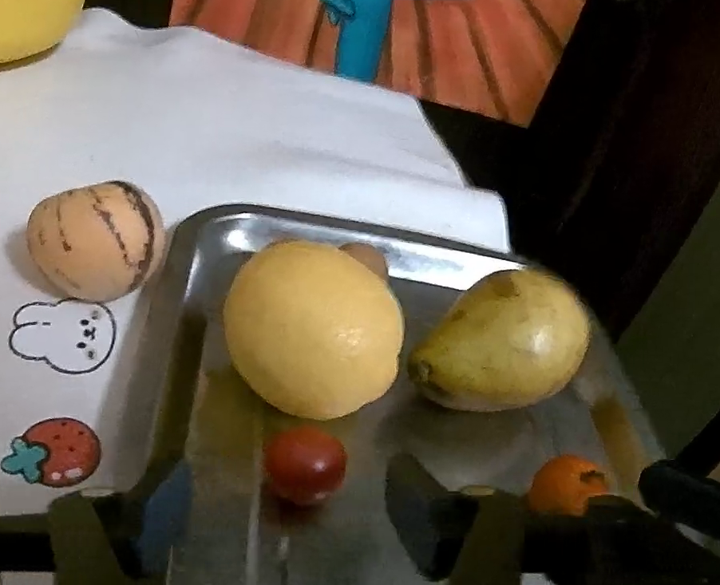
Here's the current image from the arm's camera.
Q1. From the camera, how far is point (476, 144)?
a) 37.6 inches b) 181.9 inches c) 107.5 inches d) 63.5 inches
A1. a) 37.6 inches

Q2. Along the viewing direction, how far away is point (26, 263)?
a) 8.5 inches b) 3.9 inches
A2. a) 8.5 inches

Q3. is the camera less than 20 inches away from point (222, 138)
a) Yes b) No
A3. a) Yes

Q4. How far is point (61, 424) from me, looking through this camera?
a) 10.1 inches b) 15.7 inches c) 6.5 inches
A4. c) 6.5 inches

